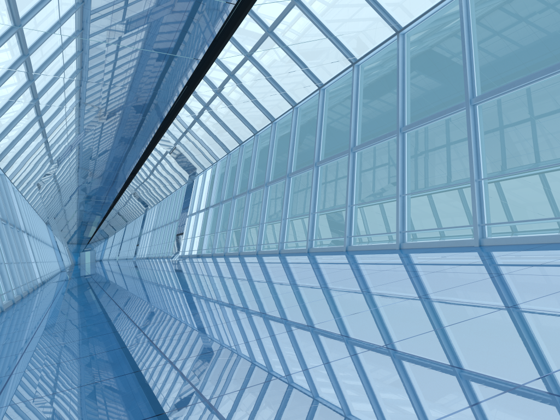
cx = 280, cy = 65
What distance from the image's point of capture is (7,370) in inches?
142

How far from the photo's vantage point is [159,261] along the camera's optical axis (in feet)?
84.8

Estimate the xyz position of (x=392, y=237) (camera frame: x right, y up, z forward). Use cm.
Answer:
(959, -1460, 3933)

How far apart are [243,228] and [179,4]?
13408 mm

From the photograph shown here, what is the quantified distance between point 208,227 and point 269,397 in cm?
2206

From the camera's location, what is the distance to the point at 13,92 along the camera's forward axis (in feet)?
31.6

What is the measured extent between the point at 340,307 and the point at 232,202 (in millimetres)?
16464

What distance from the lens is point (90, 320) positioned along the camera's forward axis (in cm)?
576

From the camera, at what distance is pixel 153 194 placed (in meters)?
30.7

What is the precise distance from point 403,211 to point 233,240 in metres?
26.9

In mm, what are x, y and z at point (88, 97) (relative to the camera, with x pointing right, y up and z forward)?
(-4037, -674, 9780)

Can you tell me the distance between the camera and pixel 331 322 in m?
3.43

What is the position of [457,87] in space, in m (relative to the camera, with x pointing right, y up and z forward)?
(19.78, -2.40, 51.60)

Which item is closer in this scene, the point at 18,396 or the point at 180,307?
the point at 18,396

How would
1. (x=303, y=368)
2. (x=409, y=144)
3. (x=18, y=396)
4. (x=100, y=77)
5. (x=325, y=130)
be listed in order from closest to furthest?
(x=303, y=368)
(x=18, y=396)
(x=100, y=77)
(x=325, y=130)
(x=409, y=144)

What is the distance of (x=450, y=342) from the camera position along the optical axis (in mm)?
2473

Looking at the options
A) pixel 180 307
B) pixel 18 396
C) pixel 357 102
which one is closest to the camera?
pixel 18 396

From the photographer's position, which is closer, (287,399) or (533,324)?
(287,399)

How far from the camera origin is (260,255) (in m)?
14.4

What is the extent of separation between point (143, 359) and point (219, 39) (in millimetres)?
4901

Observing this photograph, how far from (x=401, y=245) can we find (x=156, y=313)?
16.2 feet

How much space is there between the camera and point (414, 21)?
10.1m

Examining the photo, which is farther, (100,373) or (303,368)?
(100,373)
